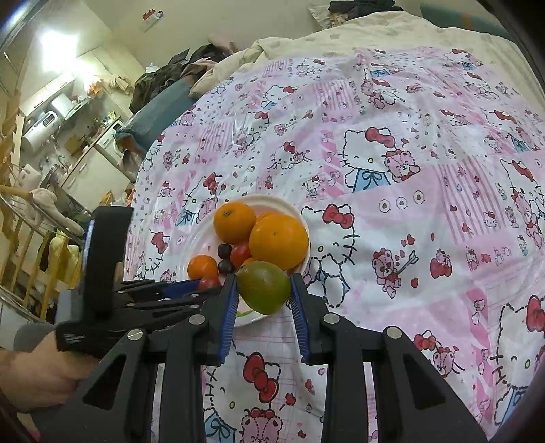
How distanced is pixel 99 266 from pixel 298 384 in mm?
197

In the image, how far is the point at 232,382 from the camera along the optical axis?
0.192 meters

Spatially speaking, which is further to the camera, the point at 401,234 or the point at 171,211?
the point at 171,211

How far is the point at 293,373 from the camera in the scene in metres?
0.170

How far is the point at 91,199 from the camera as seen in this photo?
178.9 centimetres

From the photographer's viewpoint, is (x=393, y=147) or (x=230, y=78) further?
(x=230, y=78)

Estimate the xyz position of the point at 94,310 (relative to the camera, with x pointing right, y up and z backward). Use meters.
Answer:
(-0.113, -0.056, -0.098)

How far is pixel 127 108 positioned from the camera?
7.051 feet

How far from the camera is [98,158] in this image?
6.189ft

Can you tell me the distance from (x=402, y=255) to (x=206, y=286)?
0.218m

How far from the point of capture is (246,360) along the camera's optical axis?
20.2 centimetres

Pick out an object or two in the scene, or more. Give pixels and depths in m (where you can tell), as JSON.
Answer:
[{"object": "cream blanket", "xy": [375, 34]}, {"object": "green fruit", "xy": [263, 287], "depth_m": 0.107}]

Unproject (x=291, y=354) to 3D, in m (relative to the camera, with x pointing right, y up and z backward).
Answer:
(0.027, -0.127, -0.181)

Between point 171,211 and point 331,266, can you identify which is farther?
point 171,211

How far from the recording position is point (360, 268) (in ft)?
0.667

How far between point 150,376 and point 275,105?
1.692 ft

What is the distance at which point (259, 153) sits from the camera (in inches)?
14.91

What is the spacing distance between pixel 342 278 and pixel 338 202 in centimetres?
9.9
